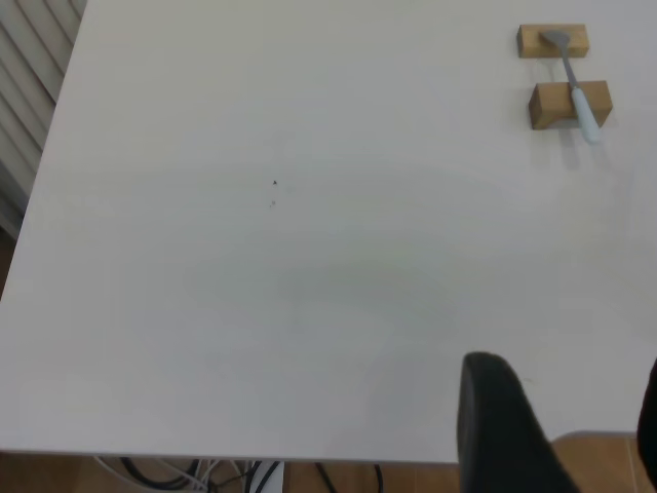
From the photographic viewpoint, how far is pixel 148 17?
65.5 cm

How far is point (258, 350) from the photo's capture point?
49.0cm

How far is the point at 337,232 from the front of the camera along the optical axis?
0.534 m

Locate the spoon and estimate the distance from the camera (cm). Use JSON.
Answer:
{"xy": [575, 87], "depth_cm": 54.7}

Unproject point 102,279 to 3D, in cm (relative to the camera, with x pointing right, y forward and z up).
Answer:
(-19.3, 52.4, -2.1)

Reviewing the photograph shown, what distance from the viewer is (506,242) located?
522mm

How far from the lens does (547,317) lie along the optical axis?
0.492 meters

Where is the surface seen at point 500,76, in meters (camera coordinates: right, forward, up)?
(0.157, 0.601, 0.169)

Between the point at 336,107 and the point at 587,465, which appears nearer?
the point at 336,107

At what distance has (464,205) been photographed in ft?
1.771

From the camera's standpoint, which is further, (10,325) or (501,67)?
(501,67)

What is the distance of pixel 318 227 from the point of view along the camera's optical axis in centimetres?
53.7

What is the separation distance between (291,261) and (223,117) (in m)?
0.167

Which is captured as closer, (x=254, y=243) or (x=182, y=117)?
(x=254, y=243)

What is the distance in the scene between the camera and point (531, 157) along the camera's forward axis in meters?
0.559

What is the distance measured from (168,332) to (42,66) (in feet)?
1.566

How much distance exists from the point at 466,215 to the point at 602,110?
0.485ft

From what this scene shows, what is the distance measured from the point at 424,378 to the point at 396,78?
29.4cm
